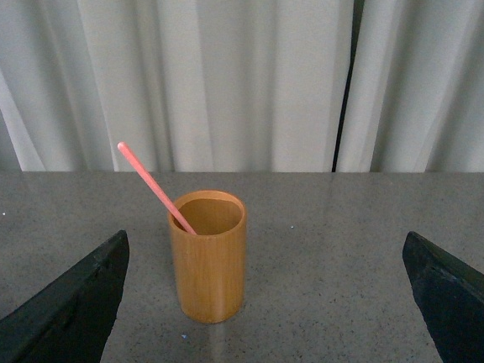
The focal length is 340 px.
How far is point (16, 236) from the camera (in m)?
0.510
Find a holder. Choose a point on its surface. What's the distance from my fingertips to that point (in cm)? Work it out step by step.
Where the fingertips would meet: pixel (258, 240), depth: about 10.0 cm
Holder: pixel (207, 259), depth: about 32.4 cm
Forward = object depth - fingertip depth = 32.4 - 10.0 = 22.4 cm
Right of the fingertips: about -3.1 cm
Down from the fingertips: about 6.8 cm
Total distance = sqrt(forward^2 + right^2 + down^2) = sqrt(22.4^2 + (-3.1)^2 + 6.8^2) = 23.6 cm
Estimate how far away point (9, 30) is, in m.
0.521
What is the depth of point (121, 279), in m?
0.094
